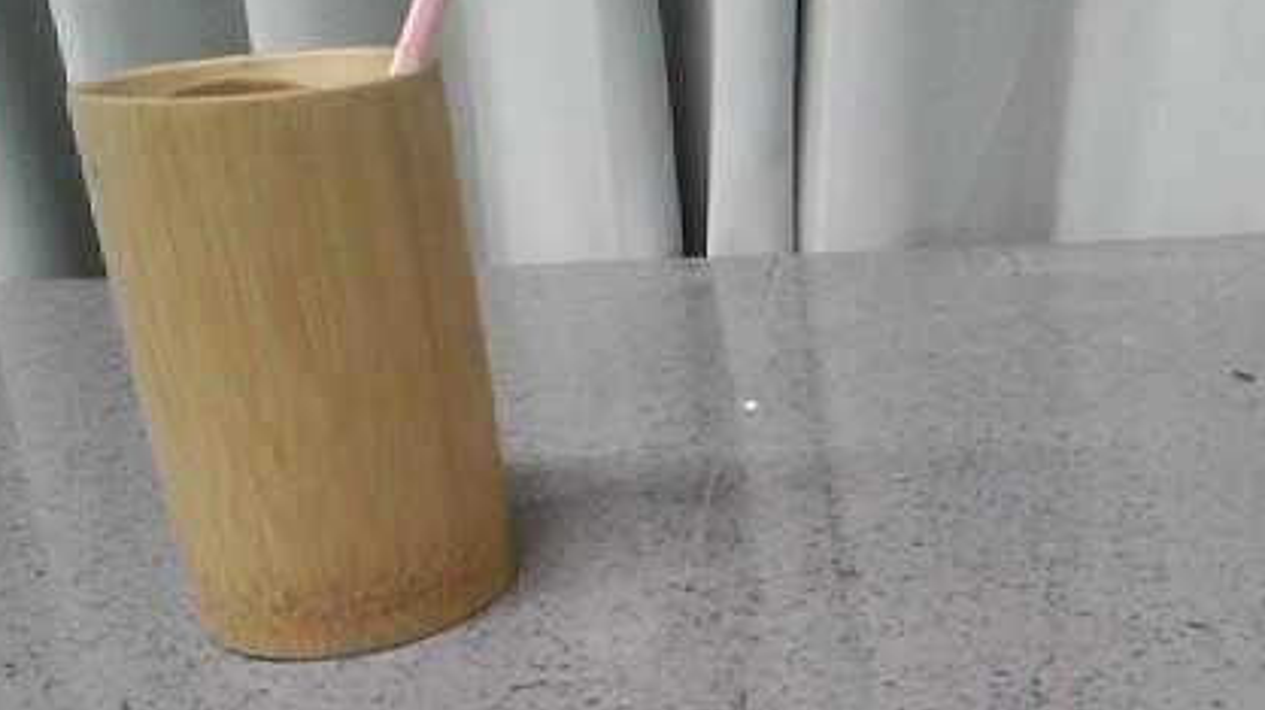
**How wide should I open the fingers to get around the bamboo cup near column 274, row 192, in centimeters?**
7.6 centimeters

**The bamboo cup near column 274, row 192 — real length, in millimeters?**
I'd put the bamboo cup near column 274, row 192 at 149 millimeters.

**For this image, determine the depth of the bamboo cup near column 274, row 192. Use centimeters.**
Around 30.4 centimeters.

